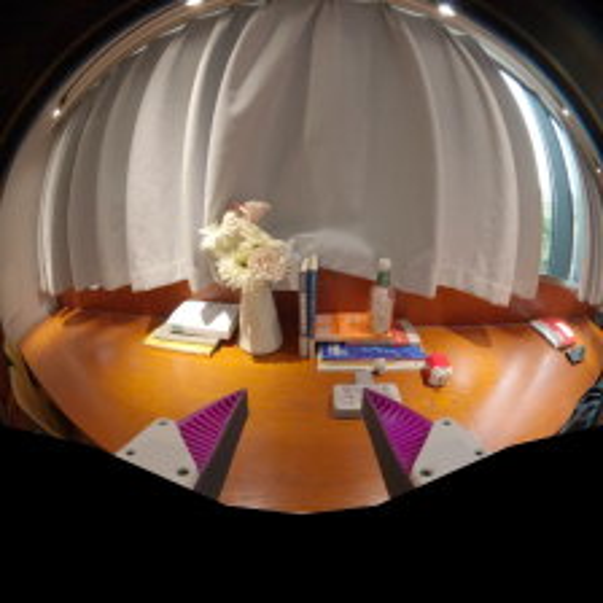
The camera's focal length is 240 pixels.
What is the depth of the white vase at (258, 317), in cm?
64.5
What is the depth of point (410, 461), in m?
0.070
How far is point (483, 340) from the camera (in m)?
0.623
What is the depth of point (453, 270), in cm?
63.8
